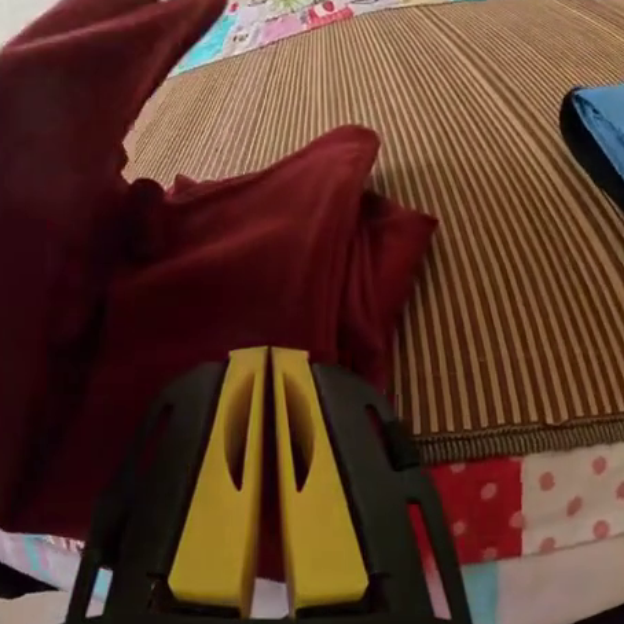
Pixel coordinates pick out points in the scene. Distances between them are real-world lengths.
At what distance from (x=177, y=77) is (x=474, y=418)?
49.40 inches

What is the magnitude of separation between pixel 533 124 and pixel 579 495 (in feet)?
1.50

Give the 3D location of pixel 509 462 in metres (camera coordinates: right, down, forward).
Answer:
(0.140, 0.099, 0.235)

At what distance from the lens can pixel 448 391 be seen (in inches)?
10.90

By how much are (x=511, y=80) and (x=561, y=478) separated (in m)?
0.61

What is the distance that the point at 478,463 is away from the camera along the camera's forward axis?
24.2 cm

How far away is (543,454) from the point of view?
232 mm

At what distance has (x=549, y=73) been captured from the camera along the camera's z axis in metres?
0.52

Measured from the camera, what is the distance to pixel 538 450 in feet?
0.76

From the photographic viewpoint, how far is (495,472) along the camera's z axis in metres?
0.23

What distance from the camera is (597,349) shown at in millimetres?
260

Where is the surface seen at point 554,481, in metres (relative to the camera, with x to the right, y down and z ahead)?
(0.170, 0.109, 0.219)

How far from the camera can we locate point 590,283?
11.60 inches

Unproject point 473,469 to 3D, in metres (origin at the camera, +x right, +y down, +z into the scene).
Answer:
(0.115, 0.105, 0.240)

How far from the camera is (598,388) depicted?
0.24m
